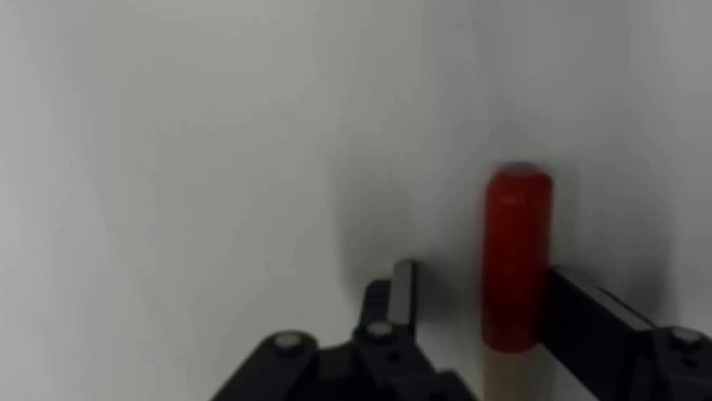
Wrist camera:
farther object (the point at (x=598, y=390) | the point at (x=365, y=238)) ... The point at (x=365, y=238).
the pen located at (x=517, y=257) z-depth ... 6 inches.
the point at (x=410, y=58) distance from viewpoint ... 6 inches.
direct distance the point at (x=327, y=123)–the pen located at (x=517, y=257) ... 2 inches.
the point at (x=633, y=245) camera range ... 6 inches.
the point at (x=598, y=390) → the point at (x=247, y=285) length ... 4 inches.
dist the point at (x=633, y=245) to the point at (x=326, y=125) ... 4 inches.
